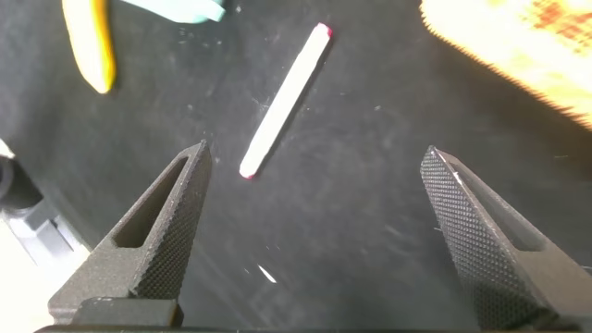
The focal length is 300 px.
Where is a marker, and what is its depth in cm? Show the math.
Location: (284, 100)
Opposite edges: (243, 175), (325, 25)
Size in the image = √((325 - 243)² + (175 - 25)²) = 171 px
Real size ≈ 15.4 cm
Depth = focal length · real size / size in the image = 300 · 15.4 / 171 = 27.0 cm
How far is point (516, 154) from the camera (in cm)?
21.2
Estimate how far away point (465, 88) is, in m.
0.22
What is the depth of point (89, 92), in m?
0.39
